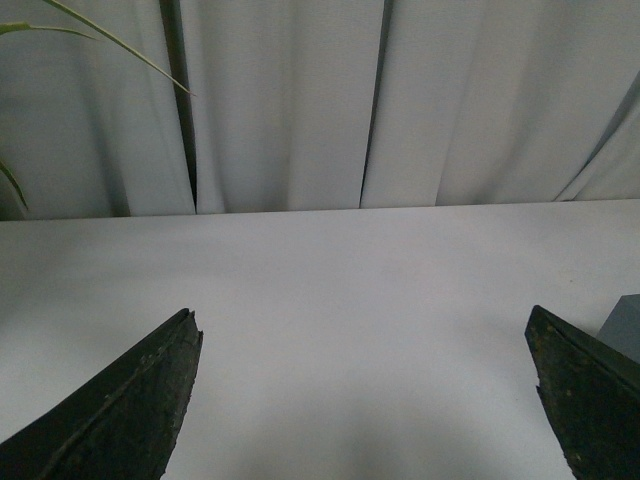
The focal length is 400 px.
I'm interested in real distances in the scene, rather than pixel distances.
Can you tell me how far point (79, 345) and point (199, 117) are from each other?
0.836ft

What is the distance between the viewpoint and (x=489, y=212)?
55.0 cm

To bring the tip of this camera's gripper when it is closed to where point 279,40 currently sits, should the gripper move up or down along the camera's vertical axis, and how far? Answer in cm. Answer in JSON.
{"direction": "up", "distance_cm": 23.3}

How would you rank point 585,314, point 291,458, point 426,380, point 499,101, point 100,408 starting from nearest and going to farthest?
point 100,408, point 291,458, point 426,380, point 585,314, point 499,101

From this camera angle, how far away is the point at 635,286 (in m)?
0.430

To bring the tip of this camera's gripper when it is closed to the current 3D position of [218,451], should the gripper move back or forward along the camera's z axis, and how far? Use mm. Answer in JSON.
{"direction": "forward", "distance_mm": 161}

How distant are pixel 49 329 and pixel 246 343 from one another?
6.80 inches

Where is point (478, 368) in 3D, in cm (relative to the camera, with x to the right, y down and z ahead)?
(13.1, 10.1, 32.8)

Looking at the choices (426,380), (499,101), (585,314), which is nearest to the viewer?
(426,380)

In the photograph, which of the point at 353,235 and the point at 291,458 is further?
the point at 353,235

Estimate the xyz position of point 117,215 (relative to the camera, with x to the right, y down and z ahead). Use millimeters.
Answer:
(-262, -39, 515)

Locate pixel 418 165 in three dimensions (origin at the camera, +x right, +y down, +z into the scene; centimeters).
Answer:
(12.4, -10.1, 50.0)

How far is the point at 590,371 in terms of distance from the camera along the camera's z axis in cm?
7.5

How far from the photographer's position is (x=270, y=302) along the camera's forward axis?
1.263ft

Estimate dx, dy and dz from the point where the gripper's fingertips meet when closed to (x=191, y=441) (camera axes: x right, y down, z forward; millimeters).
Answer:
(-95, 111, 166)

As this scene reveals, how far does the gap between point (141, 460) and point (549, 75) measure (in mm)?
542

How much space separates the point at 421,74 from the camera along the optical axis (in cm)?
42.4

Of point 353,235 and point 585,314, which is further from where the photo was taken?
point 353,235

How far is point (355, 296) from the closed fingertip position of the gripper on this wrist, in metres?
0.299

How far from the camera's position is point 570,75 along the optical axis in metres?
0.456

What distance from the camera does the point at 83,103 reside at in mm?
418

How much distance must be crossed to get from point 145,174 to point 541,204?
53.9cm

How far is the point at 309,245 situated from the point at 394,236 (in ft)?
0.351

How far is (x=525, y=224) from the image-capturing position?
0.527 m

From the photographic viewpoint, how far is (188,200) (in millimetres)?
502

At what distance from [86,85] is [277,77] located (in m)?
0.197

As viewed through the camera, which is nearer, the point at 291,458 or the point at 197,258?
the point at 291,458
